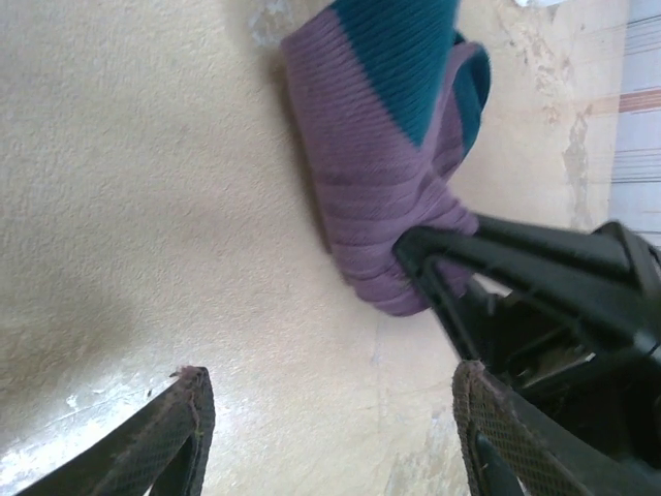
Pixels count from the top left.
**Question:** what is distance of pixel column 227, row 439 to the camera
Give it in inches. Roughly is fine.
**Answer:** 5 inches

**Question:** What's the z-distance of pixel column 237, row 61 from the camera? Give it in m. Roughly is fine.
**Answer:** 0.13 meters

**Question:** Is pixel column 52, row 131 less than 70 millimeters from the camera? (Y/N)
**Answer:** N

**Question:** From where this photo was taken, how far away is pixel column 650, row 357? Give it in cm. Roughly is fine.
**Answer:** 12 centimeters

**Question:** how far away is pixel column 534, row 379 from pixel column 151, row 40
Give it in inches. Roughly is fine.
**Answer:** 6 inches

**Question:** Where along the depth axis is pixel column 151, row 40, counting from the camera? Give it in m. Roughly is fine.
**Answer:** 0.11 meters

